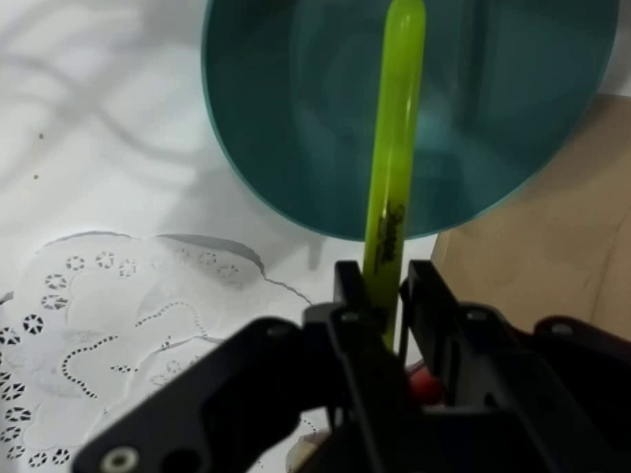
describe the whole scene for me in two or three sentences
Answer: a black gripper is holding a shiny yellow-green pen-like stick, with its far end over a round teal container. the surface below is white, with a lacy white doily on the left and something flat and brown on the right. a bit of something red shows behind the gripper.
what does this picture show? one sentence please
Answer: a black robot gripper holds a yellow-green pen-like stick over a teal container on a white surface, next to a lacy doily.
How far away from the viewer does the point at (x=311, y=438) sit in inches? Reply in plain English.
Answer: From the look of it, the point at (x=311, y=438) is 17.2 in from the camera.
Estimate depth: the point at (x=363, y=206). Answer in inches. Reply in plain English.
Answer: The camera sees the point at (x=363, y=206) at a depth of 10.4 in.
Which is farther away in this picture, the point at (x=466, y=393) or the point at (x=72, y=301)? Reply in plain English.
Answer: In terms of distance to the camera, between the point at (x=466, y=393) and the point at (x=72, y=301) the larger belongs to the point at (x=72, y=301).
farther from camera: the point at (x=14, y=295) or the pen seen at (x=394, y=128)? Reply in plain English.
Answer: As for the point at (x=14, y=295) and the pen seen at (x=394, y=128), the farther away is the point at (x=14, y=295).
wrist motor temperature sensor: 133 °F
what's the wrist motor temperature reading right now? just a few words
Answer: 133 °f
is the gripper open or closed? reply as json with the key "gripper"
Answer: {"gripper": "closed"}
